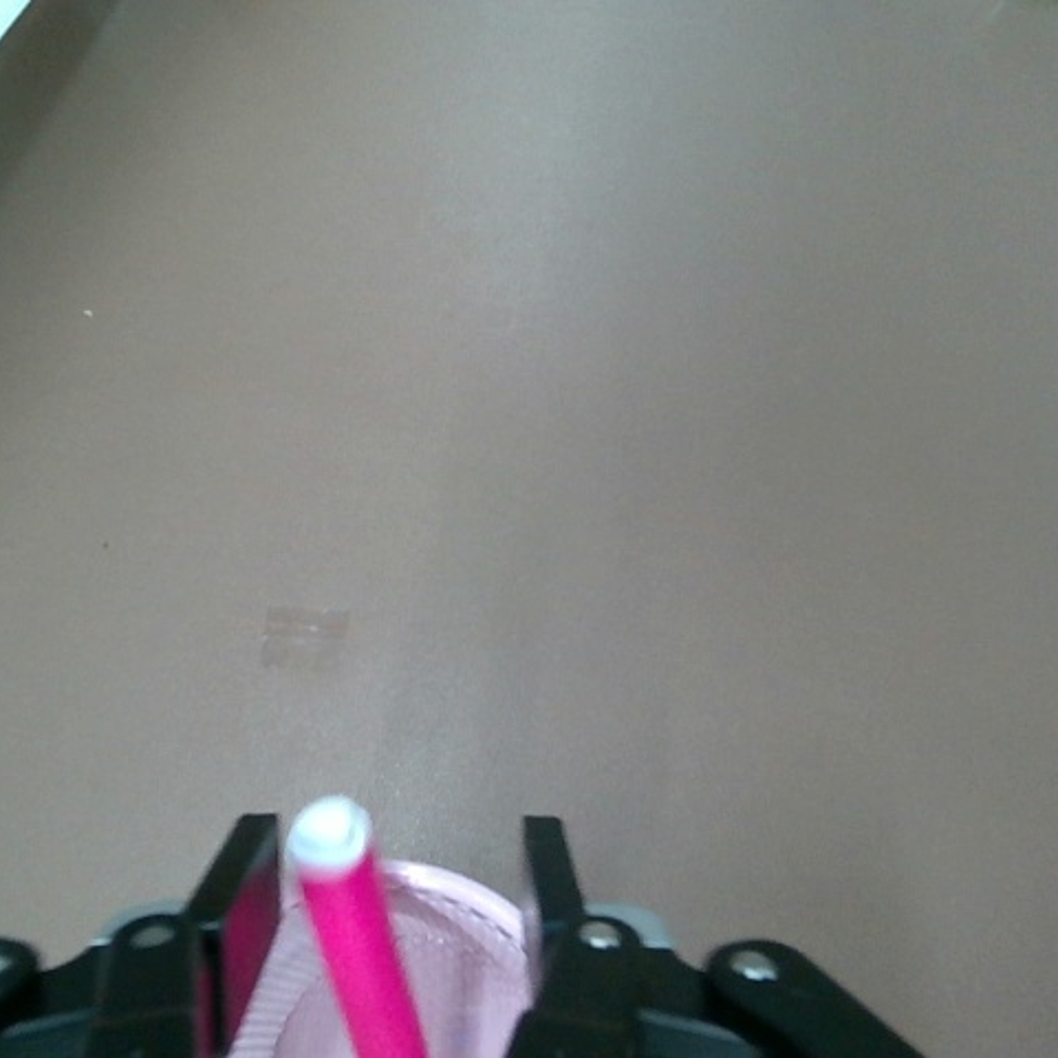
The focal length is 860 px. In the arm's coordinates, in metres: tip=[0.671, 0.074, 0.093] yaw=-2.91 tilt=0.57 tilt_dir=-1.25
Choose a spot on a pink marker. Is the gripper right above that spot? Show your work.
Pink marker: at (358, 937)
Where the gripper would land: (403, 866)
Gap right in the picture ≈ -0.008 m
Gap up in the picture ≈ -0.012 m
Picture right, in the arm's axes = (cos(yaw), sin(yaw)) = (cos(-2.91), sin(-2.91)) = (-0.973, -0.230)
Picture up, in the arm's axes = (-sin(yaw), cos(yaw)) = (0.230, -0.973)
Move = gap right * picture right + gap up * picture up = -0.008 * (-0.973, -0.230) + (-0.012) * (0.230, -0.973) = (0.005, 0.014) m
Target = tip + move = (0.671, 0.074) + (0.005, 0.014) = (0.676, 0.088) m
Length of the move = sqrt(0.005^2 + 0.014^2) = 0.015 m
Lined up (within 0.02 m)? 0.015 < 0.02, so yes
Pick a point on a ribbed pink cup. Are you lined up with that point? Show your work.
Ribbed pink cup: at (459, 959)
Where the gripper would land: (403, 866)
Gap right in the picture ≈ 0.009 m
Gap up in the picture ≈ -0.015 m
Picture right, in the arm's axes = (cos(yaw), sin(yaw)) = (cos(-2.91), sin(-2.91)) = (-0.973, -0.230)
Picture up, in the arm's axes = (-sin(yaw), cos(yaw)) = (0.230, -0.973)
Move = gap right * picture right + gap up * picture up = 0.009 * (-0.973, -0.230) + (-0.015) * (0.230, -0.973) = (-0.012, 0.013) m
Target = tip + move = (0.671, 0.074) + (-0.012, 0.013) = (0.659, 0.087) m
Length of the move = sqrt((-0.012)^2 + 0.013^2) = 0.018 m
Lined up (within 0.02 m)? 0.018 < 0.02, so yes
